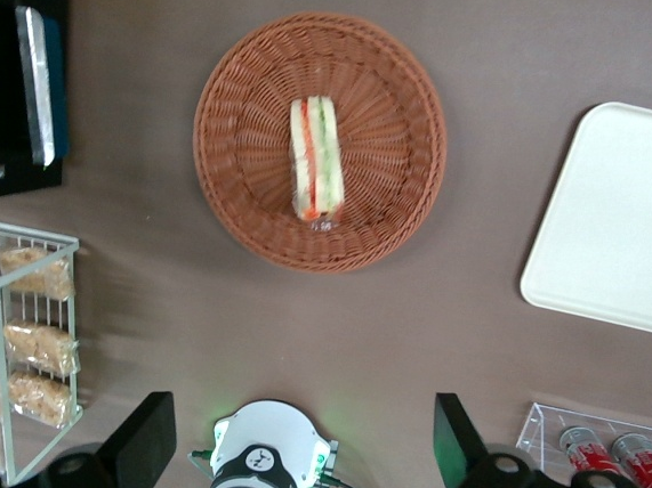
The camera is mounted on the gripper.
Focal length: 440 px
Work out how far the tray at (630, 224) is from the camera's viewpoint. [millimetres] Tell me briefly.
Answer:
That's 541 millimeters.
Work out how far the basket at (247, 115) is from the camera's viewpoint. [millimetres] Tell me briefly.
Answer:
That's 555 millimeters.
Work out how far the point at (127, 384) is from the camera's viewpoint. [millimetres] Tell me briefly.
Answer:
That's 708 millimeters.
